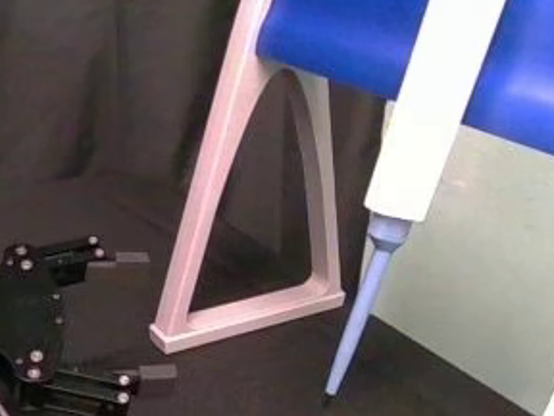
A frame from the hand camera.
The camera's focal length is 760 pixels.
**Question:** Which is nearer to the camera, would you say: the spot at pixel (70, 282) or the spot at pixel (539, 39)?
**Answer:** the spot at pixel (539, 39)

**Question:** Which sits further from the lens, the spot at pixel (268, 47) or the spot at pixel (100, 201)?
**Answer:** the spot at pixel (100, 201)

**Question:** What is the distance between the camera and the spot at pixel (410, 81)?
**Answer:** 353 mm

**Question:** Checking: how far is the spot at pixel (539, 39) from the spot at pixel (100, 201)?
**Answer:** 523 mm

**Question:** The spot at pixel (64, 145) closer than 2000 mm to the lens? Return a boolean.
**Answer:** true

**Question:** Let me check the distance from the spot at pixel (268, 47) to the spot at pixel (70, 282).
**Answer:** 189 mm

